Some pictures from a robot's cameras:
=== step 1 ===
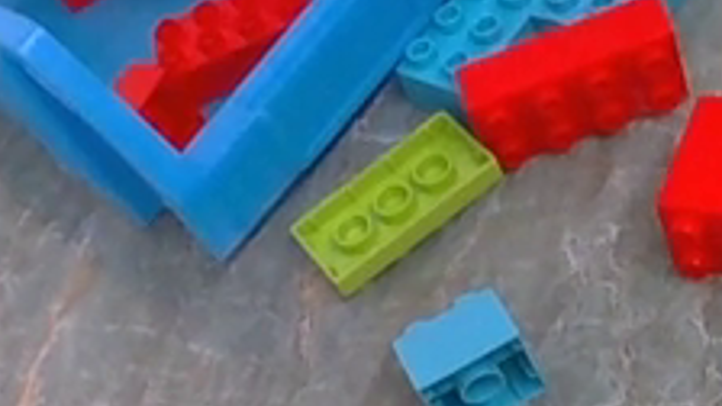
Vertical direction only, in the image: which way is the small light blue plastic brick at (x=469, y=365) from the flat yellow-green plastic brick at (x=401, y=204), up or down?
down
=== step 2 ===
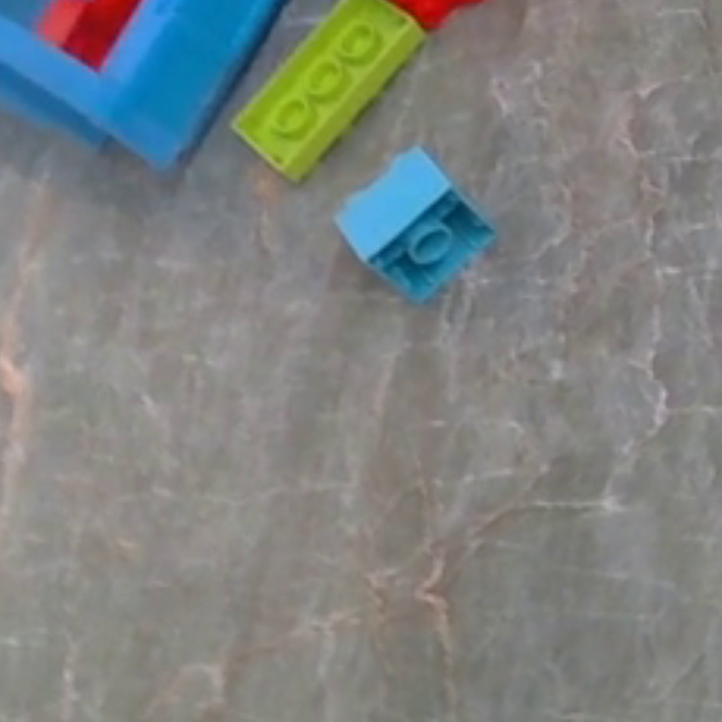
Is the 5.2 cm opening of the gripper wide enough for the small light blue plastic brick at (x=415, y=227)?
yes
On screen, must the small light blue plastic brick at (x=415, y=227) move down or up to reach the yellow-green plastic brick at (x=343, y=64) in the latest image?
up
